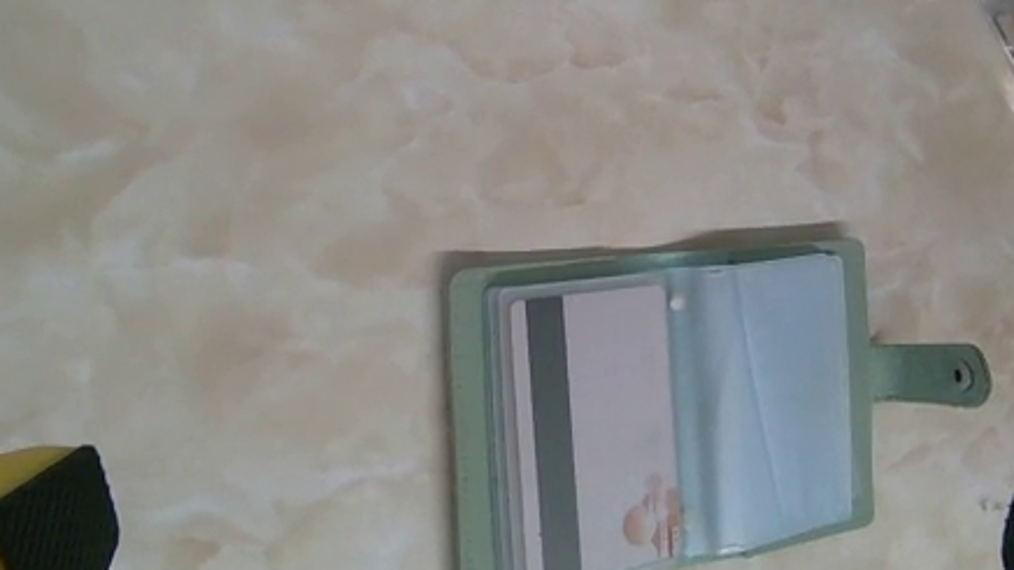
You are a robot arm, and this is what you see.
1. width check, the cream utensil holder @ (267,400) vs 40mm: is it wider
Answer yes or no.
Not in this picture.
